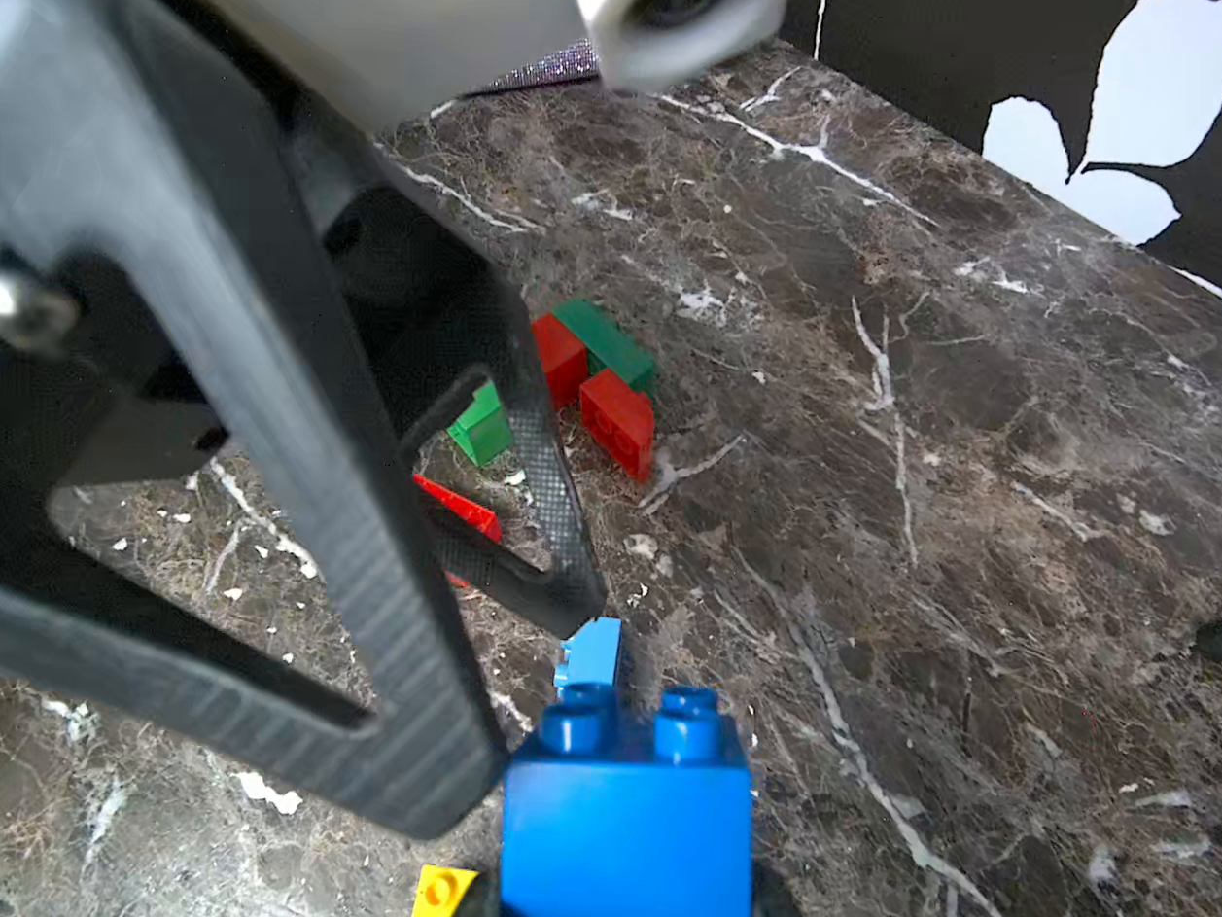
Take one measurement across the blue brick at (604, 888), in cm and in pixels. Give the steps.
True span ≈ 3.0 cm
Edges: (501, 888), (750, 888)
Apparent span = 750 − 501 = 249 px
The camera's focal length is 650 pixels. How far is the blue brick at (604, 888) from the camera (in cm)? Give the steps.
Distance = focal length × true span ÷ apparent span = 650 × 3.0 ÷ 249 = 7.8 cm
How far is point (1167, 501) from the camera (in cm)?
33.6
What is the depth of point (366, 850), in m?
0.266
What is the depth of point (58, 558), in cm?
7.8
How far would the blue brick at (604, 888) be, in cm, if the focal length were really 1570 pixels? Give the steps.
Distance = focal length × true span ÷ apparent span = 1570 × 3.0 ÷ 249 = 18.9 cm
